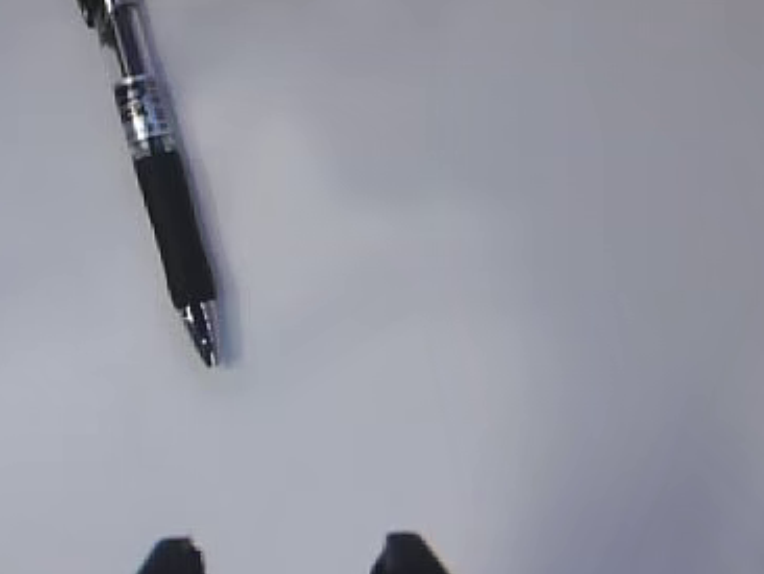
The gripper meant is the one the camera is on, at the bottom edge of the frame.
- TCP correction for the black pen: Left 36 millimeters, up 39 millimeters.
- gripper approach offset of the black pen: 166 millimeters.
